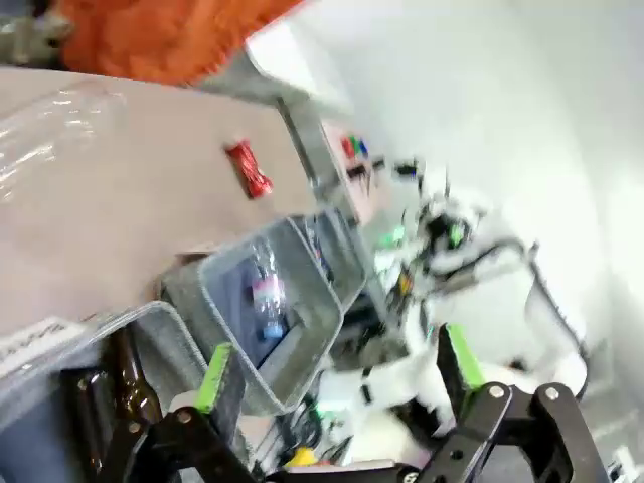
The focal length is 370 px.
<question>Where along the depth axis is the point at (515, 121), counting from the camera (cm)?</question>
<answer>The camera is 287.6 cm from the point at (515, 121).</answer>
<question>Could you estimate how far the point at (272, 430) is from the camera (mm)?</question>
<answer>That's 746 mm.</answer>
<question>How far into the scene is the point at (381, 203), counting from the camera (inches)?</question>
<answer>That's 99.1 in.</answer>
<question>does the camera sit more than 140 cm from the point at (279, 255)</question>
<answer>No.</answer>
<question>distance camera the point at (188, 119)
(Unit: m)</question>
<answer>Close to 0.602 m.</answer>
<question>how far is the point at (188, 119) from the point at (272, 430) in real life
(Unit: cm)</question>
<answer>Best guess: 67.1 cm.</answer>
